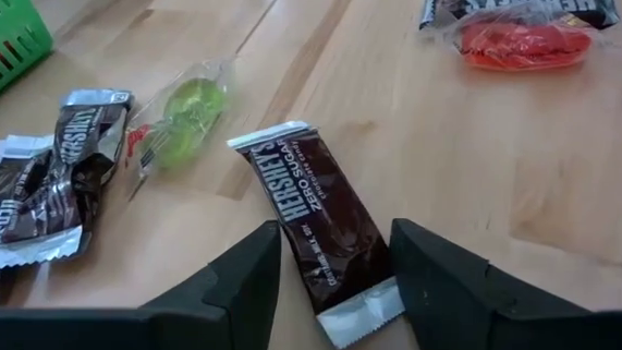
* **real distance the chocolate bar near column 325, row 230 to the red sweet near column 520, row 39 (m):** 0.110
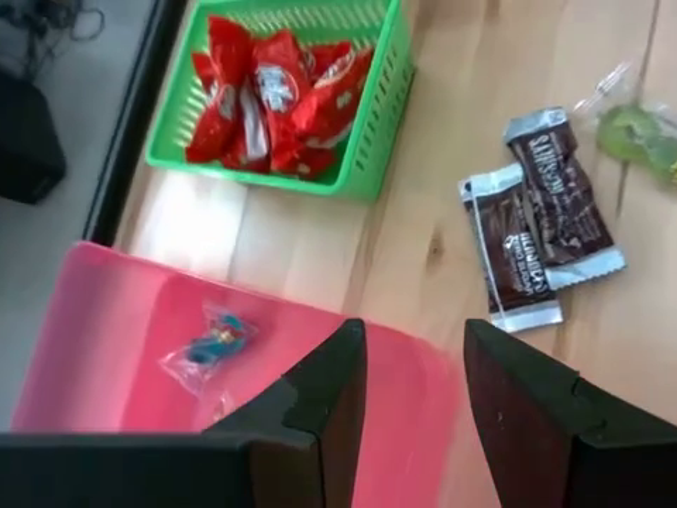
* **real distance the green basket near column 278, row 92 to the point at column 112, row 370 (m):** 0.227
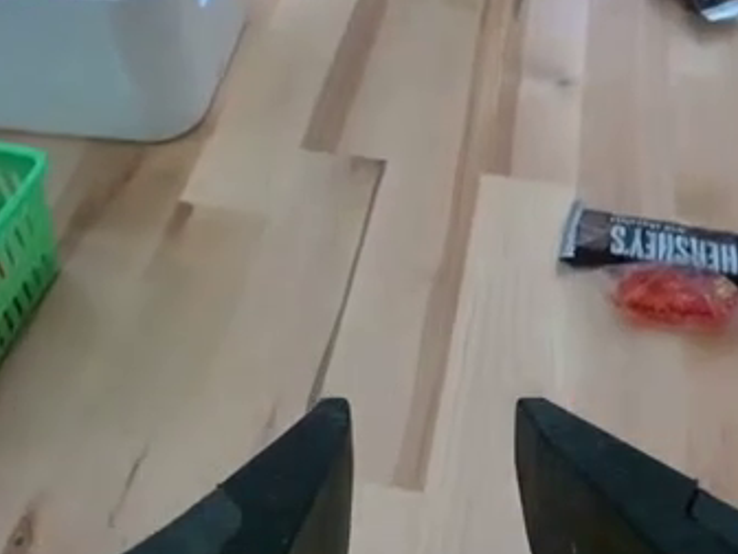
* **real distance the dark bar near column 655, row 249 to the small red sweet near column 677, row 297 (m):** 0.025
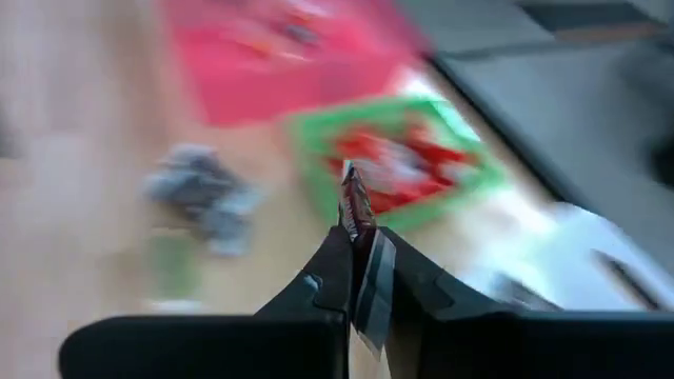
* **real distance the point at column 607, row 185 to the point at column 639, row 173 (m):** 0.276
